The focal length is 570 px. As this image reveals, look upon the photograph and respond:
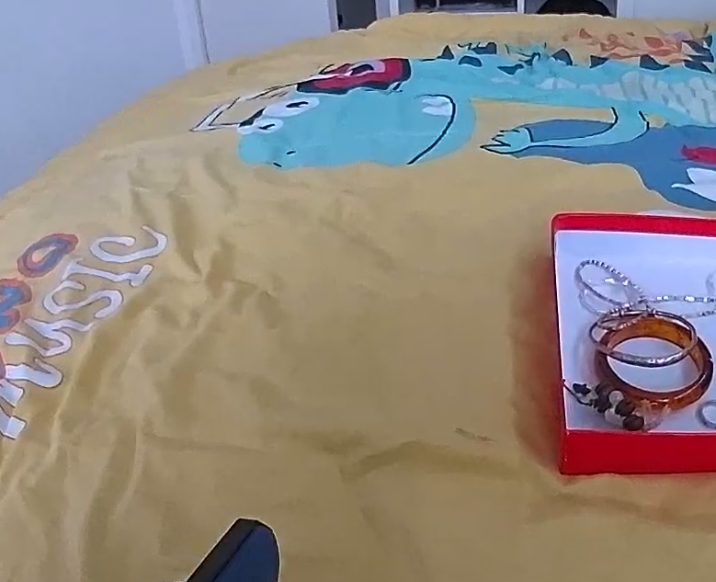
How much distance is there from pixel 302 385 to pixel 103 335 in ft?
0.685

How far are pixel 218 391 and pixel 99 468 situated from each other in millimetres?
97

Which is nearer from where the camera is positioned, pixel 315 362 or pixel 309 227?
pixel 315 362

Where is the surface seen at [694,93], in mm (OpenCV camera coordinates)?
(463, -307, 685)

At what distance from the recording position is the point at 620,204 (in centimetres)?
46.1

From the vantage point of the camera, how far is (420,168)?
1.918ft

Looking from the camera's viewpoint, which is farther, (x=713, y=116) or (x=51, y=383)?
(x=713, y=116)

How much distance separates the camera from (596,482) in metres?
0.257

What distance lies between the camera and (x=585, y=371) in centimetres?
32.1

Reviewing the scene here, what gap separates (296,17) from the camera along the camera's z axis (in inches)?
78.76

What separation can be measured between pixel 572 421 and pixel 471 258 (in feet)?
0.594

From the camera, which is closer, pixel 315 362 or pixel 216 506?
pixel 216 506

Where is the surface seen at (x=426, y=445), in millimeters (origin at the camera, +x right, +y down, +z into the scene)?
(35, 83, 298)

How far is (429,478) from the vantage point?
0.281 m

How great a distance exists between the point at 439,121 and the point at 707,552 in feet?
1.960

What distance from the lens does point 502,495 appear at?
0.263 metres

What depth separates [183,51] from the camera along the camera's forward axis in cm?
244.8
